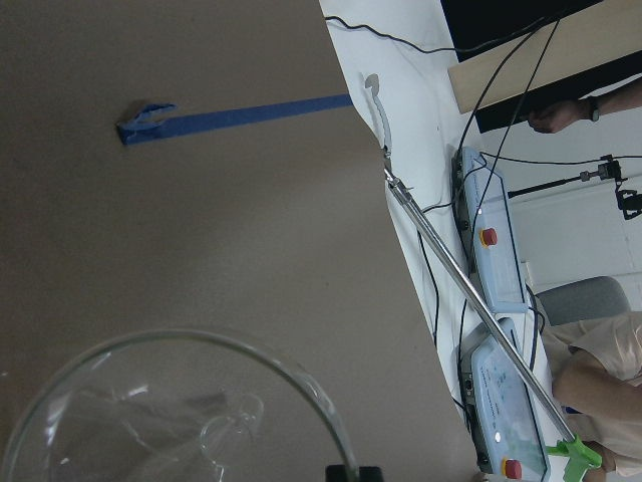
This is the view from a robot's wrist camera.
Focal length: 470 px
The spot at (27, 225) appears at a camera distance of 18.0 cm.
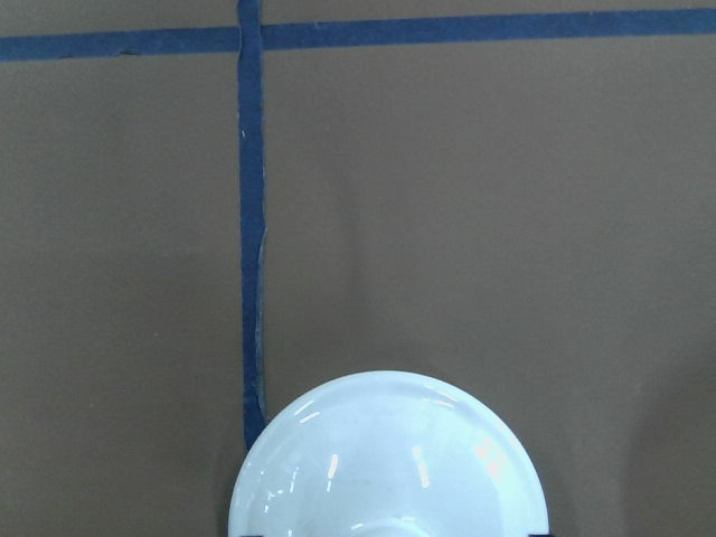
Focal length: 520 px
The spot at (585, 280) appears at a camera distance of 19.2 cm.
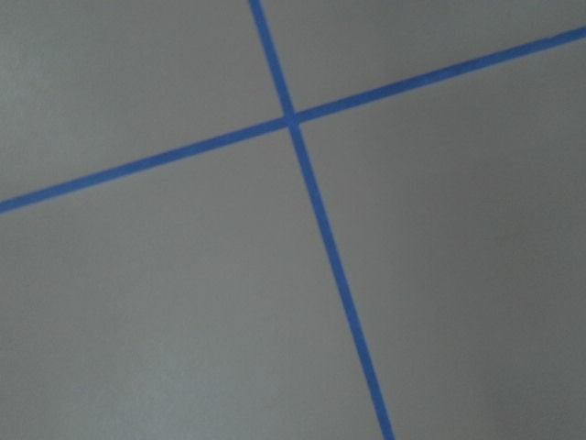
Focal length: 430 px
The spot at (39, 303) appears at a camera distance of 37.4 cm.
